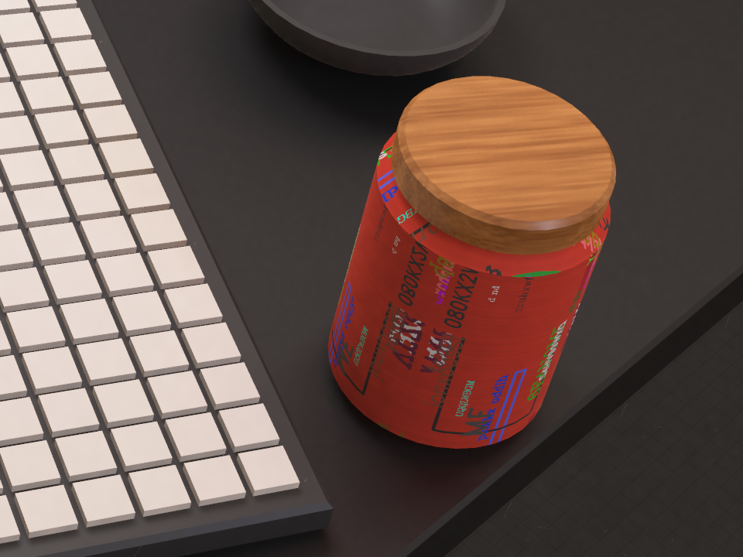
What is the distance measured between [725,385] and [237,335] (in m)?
1.437

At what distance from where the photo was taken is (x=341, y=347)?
0.810 metres

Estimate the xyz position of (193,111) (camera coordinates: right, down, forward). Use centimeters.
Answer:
(-6.9, -6.5, 91.2)

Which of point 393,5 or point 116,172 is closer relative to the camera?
point 116,172

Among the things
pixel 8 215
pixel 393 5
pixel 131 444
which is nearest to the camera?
pixel 131 444

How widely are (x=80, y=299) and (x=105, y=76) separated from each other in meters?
0.116

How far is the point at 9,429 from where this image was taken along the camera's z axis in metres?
0.759

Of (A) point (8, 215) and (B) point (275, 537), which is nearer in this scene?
(B) point (275, 537)

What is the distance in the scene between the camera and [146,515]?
750 mm

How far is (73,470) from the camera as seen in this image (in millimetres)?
753

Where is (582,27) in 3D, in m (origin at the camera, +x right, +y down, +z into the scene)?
(0.090, -0.107, 1.001)

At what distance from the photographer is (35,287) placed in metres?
0.806

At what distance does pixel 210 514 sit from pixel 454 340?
0.322ft

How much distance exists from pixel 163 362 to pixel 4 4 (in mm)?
191

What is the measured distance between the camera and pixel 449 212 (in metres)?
0.741

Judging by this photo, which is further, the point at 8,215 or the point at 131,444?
the point at 8,215

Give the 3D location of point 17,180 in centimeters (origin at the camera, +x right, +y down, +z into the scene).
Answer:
(-12.7, -3.5, 84.1)

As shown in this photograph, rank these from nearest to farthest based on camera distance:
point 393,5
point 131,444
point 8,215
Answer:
point 131,444
point 8,215
point 393,5

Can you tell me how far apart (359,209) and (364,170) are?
0.073ft

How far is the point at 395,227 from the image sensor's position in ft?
2.487

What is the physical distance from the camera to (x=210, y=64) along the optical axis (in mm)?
934

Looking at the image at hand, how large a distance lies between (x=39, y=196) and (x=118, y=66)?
0.084 m

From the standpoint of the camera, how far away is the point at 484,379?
0.784m
